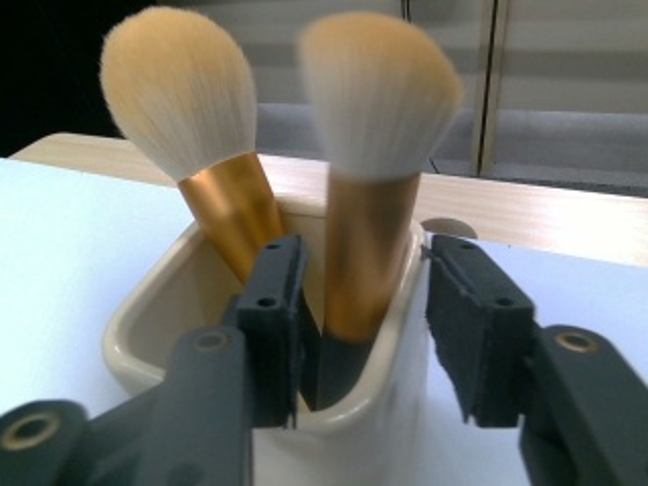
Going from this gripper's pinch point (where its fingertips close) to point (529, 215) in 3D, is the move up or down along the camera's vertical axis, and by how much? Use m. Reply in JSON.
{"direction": "up", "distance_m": 0.029}

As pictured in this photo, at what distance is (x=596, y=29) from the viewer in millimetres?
1098

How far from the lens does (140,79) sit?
123 millimetres

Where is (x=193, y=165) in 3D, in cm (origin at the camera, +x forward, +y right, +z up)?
(13.6, -4.0, 2.4)

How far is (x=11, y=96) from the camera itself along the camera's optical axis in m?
1.085

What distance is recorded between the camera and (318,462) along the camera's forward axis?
3.32 inches

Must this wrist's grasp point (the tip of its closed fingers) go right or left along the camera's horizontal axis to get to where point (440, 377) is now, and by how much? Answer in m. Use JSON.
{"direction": "right", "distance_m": 0.049}

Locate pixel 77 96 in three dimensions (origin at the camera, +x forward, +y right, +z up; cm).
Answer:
(127.0, -71.3, 42.6)

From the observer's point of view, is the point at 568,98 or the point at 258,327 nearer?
the point at 258,327

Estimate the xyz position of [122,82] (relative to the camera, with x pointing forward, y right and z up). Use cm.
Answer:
(12.5, -5.7, 4.6)

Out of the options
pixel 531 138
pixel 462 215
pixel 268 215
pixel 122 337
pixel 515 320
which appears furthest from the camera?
pixel 531 138

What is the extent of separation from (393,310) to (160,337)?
79mm

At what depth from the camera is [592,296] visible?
0.244 meters

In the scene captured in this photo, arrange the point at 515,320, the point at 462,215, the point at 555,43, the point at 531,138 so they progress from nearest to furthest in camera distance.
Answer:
the point at 515,320, the point at 462,215, the point at 555,43, the point at 531,138

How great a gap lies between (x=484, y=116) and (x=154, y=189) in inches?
47.03

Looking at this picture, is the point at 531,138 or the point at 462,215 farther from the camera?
the point at 531,138

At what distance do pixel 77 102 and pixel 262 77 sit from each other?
1.900ft

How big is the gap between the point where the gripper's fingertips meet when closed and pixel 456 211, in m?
0.252

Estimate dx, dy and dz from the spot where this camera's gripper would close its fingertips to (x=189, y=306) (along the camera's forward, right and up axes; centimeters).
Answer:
(3.9, -5.6, -1.4)

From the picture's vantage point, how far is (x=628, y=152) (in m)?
1.328

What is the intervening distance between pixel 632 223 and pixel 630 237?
16 mm

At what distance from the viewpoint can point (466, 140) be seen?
4.668 ft

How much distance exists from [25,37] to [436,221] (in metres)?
1.228

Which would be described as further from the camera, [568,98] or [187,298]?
[568,98]

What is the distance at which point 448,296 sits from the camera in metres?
0.086

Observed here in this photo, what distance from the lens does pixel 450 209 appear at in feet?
1.135

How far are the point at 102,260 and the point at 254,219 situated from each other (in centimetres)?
23.4
